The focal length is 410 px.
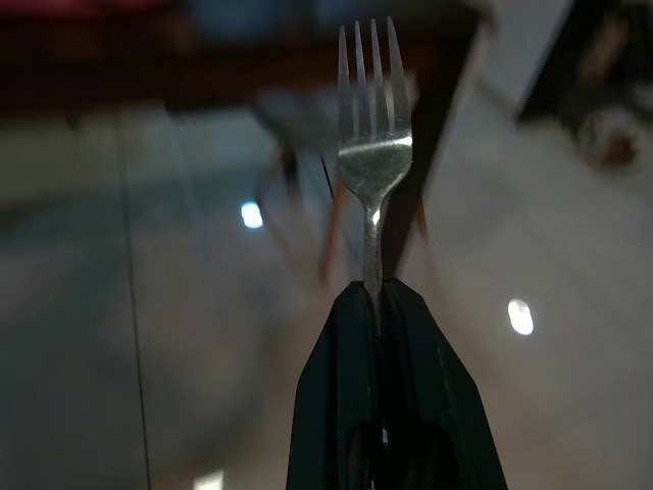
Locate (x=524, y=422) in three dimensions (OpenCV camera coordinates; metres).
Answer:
(0.397, 0.368, 0.826)

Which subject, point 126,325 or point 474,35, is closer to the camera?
point 474,35

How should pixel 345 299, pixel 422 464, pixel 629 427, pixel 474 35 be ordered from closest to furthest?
pixel 422 464, pixel 345 299, pixel 474 35, pixel 629 427

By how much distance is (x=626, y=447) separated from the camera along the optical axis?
0.80 m

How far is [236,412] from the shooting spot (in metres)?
0.83

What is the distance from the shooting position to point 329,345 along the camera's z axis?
80 millimetres

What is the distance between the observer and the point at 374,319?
0.09 meters

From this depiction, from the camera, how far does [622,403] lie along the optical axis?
0.85m

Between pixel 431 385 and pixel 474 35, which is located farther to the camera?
pixel 474 35

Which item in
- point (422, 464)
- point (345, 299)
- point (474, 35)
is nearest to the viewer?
point (422, 464)

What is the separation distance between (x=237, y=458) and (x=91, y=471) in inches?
10.91

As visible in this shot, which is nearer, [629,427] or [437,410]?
[437,410]

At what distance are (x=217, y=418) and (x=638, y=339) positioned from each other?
0.95 meters

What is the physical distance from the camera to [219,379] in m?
0.86

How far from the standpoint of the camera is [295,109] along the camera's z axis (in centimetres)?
83.1

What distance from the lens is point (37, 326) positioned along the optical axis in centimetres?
92.7

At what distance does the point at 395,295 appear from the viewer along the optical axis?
0.305 ft

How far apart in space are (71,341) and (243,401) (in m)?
0.41

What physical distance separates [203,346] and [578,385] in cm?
81.0

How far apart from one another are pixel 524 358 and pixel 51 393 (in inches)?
39.67

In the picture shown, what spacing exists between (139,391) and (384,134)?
89.7 centimetres

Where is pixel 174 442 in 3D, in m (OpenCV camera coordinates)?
(-0.295, 0.398, 0.805)

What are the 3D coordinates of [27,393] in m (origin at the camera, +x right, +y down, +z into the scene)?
(-0.612, 0.317, 0.846)
